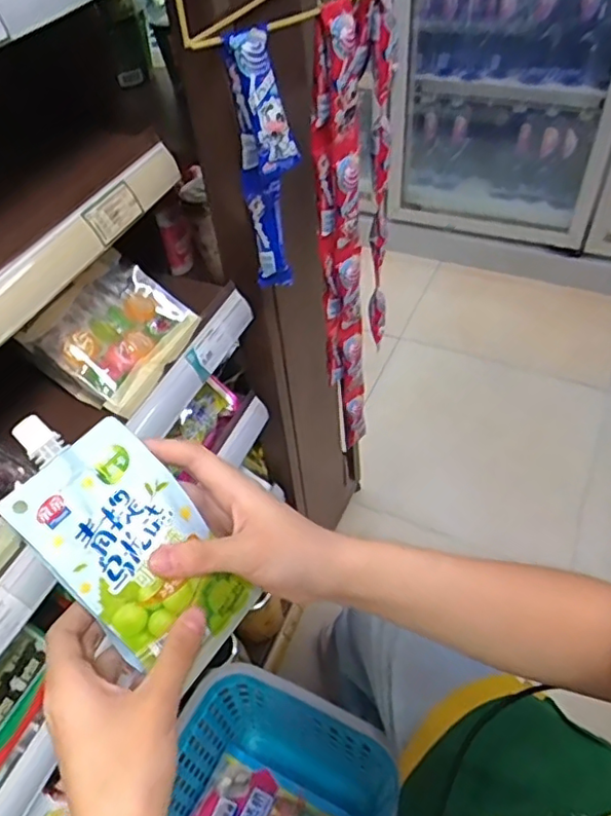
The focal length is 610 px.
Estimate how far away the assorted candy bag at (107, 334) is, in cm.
63.7
